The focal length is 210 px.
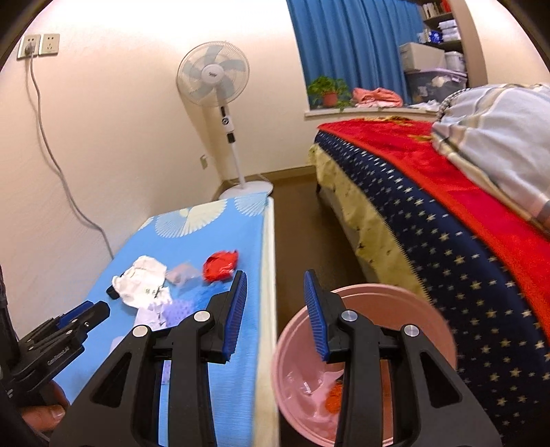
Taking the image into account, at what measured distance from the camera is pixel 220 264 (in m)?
0.37

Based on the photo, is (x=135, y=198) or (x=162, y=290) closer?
(x=162, y=290)

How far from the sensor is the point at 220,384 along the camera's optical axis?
0.661 ft

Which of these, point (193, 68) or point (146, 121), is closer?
point (146, 121)

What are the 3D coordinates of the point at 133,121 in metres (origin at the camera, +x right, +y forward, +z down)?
(-0.543, 0.605, -0.400)

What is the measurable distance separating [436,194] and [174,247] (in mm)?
567

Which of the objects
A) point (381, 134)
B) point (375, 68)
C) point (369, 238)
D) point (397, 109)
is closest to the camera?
point (369, 238)

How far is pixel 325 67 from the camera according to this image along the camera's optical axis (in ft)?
5.38

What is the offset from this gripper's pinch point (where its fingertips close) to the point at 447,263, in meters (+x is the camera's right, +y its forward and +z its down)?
(0.218, 0.070, 0.011)

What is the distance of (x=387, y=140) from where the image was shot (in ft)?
1.62

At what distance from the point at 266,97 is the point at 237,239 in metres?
1.27

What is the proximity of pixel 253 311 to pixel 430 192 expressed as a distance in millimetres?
326

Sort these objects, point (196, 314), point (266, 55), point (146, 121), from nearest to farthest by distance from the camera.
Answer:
1. point (196, 314)
2. point (146, 121)
3. point (266, 55)

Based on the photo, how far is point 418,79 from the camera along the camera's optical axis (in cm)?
143.4

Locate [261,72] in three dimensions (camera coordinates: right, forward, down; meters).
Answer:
(-0.099, 1.212, -1.091)

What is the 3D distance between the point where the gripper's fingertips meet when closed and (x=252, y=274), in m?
0.24

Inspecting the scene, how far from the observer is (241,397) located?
0.18m

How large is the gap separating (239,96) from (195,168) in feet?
2.10

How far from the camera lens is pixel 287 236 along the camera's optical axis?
1.07 m

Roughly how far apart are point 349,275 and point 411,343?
2.550ft

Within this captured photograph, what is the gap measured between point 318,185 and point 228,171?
73.2cm

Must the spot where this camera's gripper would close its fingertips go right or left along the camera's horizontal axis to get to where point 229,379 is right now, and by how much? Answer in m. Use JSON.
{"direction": "left", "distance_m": 0.058}

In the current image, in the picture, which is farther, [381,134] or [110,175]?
[381,134]

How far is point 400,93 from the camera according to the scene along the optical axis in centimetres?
170.1

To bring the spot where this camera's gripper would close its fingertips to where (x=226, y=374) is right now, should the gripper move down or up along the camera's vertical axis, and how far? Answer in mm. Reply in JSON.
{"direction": "down", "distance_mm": 151}

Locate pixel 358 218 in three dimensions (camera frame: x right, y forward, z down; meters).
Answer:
(0.224, 0.540, -0.020)

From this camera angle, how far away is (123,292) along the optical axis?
1.005ft
